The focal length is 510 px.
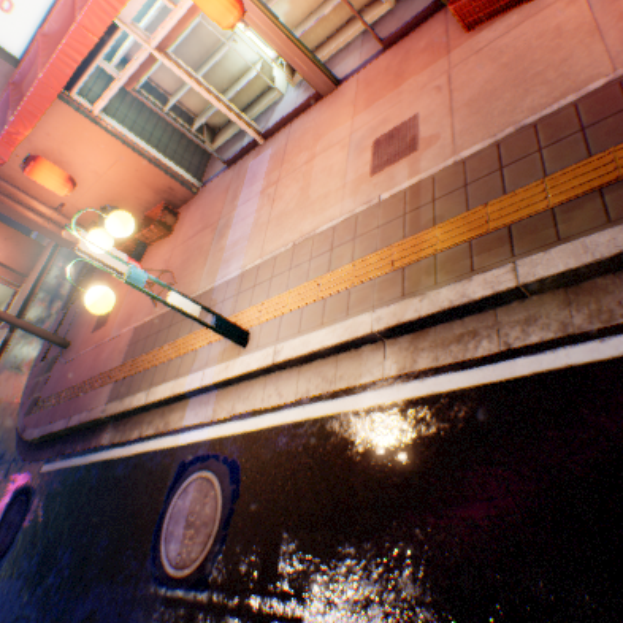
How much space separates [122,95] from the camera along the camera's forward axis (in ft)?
31.1

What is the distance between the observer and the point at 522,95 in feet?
15.6

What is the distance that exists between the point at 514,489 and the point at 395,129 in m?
4.24

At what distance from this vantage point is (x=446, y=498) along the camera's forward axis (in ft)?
12.4

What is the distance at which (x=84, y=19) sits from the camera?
6079mm

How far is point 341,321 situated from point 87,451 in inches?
225

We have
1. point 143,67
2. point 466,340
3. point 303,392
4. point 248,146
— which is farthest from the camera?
point 248,146

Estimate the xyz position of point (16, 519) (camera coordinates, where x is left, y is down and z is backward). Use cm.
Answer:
(532, 369, -939)

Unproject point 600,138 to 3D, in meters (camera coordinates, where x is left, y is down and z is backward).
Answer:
(-2.24, -1.36, -3.92)

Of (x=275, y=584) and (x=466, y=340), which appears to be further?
(x=275, y=584)

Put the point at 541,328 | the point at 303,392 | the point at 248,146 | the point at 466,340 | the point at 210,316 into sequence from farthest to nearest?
the point at 248,146
the point at 210,316
the point at 303,392
the point at 466,340
the point at 541,328

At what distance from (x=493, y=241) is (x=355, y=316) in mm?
1473

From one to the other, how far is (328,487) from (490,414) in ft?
5.19

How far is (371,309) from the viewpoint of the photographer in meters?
4.89

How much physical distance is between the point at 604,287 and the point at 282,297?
3.44 meters

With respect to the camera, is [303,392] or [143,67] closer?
[303,392]

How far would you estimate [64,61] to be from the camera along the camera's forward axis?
6.66m

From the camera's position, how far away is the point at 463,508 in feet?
12.1

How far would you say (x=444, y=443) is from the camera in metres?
3.99

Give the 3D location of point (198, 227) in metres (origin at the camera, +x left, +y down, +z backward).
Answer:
(2.10, -1.59, -9.24)

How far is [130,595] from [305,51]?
7.46 metres

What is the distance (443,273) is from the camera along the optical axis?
14.6 ft

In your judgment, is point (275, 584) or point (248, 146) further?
point (248, 146)
